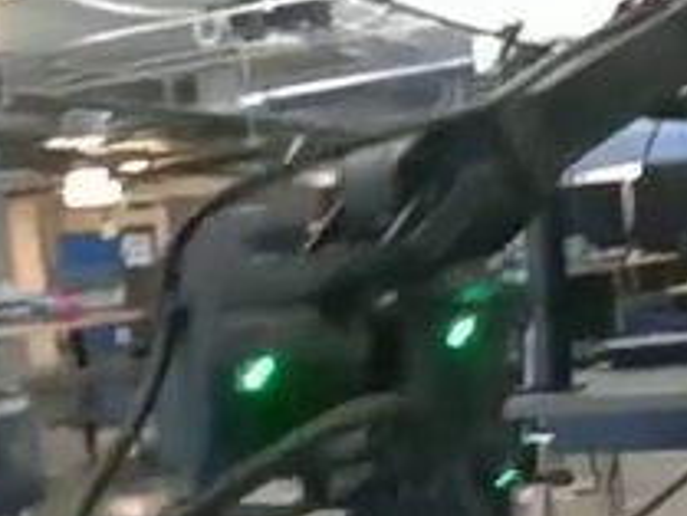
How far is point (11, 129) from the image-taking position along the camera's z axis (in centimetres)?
545.1

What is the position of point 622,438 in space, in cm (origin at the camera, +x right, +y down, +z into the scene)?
(30.0, 19.5, 111.8)

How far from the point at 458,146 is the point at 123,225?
16.999 feet

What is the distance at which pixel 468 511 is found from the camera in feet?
1.300

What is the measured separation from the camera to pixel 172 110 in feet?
18.319

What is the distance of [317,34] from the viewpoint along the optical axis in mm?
5586

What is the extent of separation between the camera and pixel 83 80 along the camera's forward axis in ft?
18.123

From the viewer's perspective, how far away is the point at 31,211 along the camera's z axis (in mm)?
5419

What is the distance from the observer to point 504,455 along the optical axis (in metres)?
0.413

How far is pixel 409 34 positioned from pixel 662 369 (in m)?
4.493

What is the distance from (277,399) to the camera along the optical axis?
38.5 cm

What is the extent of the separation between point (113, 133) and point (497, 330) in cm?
527.7

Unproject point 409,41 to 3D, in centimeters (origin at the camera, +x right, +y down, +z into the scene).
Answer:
(35.6, -108.0, 556.2)

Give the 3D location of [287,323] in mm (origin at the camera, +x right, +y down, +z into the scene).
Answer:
(-18, 24, 392)

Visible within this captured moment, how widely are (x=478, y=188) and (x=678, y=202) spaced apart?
431.8 cm

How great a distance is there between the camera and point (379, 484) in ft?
1.293
